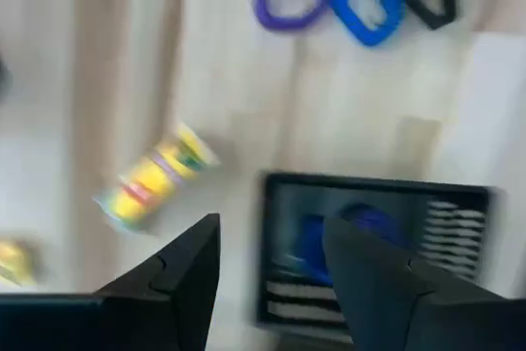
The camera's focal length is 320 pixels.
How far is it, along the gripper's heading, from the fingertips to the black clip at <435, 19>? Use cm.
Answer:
15.7 cm
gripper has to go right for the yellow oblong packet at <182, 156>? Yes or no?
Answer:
no
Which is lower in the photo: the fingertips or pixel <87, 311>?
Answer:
pixel <87, 311>
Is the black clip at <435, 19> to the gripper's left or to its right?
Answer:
right
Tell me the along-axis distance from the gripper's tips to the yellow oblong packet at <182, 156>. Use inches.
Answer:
5.2 in
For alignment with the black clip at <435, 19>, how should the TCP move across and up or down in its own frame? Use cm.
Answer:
right 13.0 cm, up 8.6 cm
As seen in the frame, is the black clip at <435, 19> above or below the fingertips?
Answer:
above
